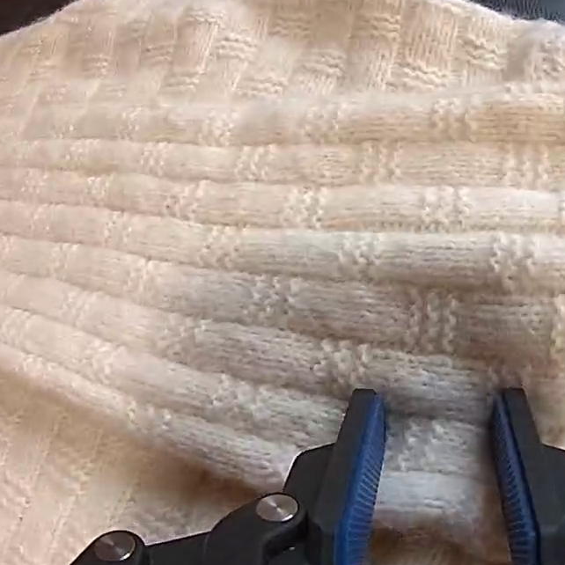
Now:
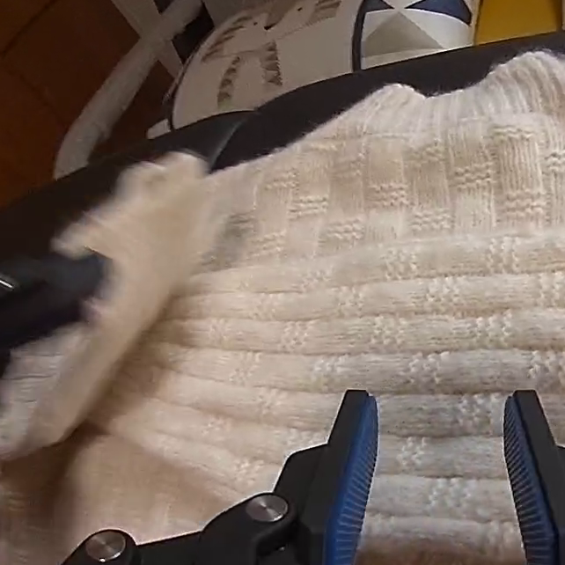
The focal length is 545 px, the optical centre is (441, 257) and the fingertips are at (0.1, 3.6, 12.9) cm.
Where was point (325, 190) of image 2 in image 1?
[57, 58]
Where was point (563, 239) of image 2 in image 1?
[177, 113]
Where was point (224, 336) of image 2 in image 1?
out of view
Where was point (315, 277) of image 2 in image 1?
[12, 131]
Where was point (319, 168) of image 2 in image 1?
[59, 38]
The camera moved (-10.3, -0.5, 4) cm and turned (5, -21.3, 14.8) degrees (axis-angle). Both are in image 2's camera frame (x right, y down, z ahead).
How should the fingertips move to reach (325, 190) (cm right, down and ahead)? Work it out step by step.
Same point in image 1: (57, 58)
Lens distortion: too large to triangulate
Estimated depth: about 22.1 cm
Right of the camera = (x - centre x) * depth / focal length = (325 - 441) * 22.1 / 545 = -4.7 cm
Down from the camera = (y - centre y) * depth / focal length = (190 - 257) * 22.1 / 545 = -2.7 cm
From the fingertips = (right, down, depth) - fingertips = (-4.7, -2.7, 22.1) - (0.1, 3.6, 12.9) = (-4.8, -6.3, 9.2) cm
Between the fingers? no
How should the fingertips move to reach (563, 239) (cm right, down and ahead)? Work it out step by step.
Same point in image 1: (177, 113)
Lens distortion: too large to triangulate
Estimated depth: about 17.3 cm
Right of the camera = (x - centre x) * depth / focal length = (563 - 441) * 17.3 / 545 = 3.9 cm
Down from the camera = (y - centre y) * depth / focal length = (239 - 257) * 17.3 / 545 = -0.6 cm
From the fingertips = (right, down, depth) - fingertips = (3.9, -0.6, 17.3) - (0.1, 3.6, 12.9) = (3.8, -4.2, 4.4) cm
Between the fingers? no
